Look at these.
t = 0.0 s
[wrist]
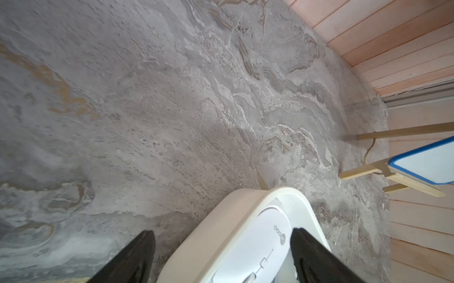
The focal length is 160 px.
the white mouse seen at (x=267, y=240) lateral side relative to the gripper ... Right.
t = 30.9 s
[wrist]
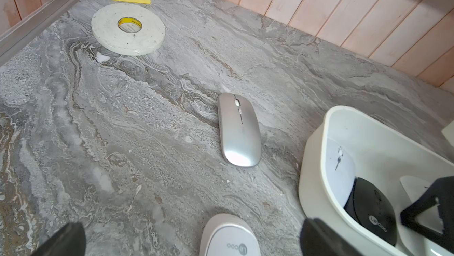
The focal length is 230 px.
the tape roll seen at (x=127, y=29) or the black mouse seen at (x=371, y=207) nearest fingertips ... The black mouse.
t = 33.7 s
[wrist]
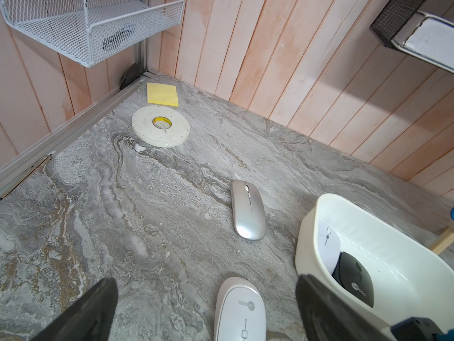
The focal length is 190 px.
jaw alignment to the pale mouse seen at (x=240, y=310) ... 1 inch to the right; 5 inches down.
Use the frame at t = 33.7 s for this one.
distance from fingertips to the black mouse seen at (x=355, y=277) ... 12 inches.
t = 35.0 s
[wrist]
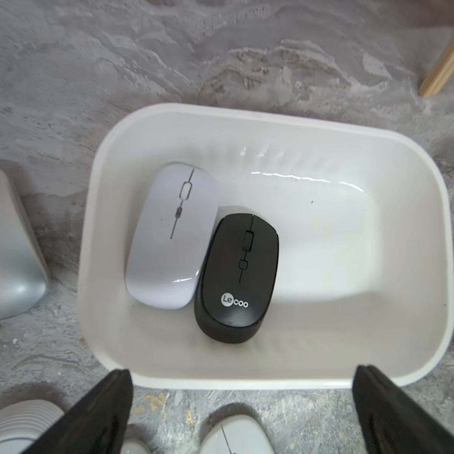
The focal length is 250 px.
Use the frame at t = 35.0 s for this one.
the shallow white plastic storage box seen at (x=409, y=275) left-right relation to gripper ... Right.
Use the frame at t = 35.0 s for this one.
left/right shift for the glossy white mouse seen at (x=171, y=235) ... 2 inches to the left.
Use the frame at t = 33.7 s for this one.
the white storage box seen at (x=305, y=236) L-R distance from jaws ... 6 inches to the right.
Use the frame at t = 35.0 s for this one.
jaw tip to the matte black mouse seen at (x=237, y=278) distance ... 4 inches.
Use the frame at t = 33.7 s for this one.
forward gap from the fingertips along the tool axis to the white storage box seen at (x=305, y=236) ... 6 inches.
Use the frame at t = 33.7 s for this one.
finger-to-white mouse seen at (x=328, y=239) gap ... 12 inches.
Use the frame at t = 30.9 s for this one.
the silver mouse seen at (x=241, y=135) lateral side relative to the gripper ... Right.
